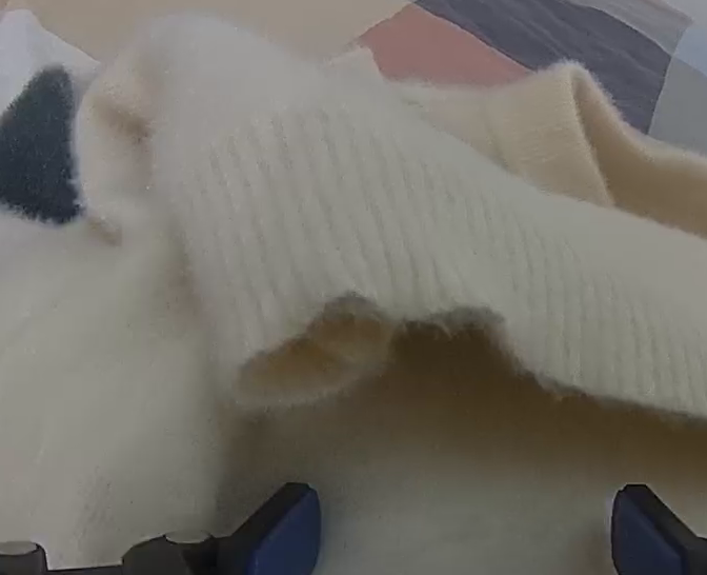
Find the distance between point <33, 221> and the camera. Tell me briefly. Answer: Point <33, 221> sits 8.7in from the camera.
What's the range from the camera to point <300, 41>? Tell me briefly. Answer: Point <300, 41> sits 16.9in from the camera.
what depth is point <277, 7> at
Tell me briefly. Answer: Measured from the camera, point <277, 7> is 17.7in away.
So how far away from us is point <49, 172> in this picture? Tell me briefly. Answer: The range from the camera to point <49, 172> is 9.2in.
From where this photo was taken, how far away is point <326, 11>? Tell me briefly. Answer: The depth of point <326, 11> is 18.4in.
Calculate the distance from point <33, 221> to point <326, 11>. Tell me briefly. Answer: The vector from point <33, 221> to point <326, 11> has a length of 11.8in.
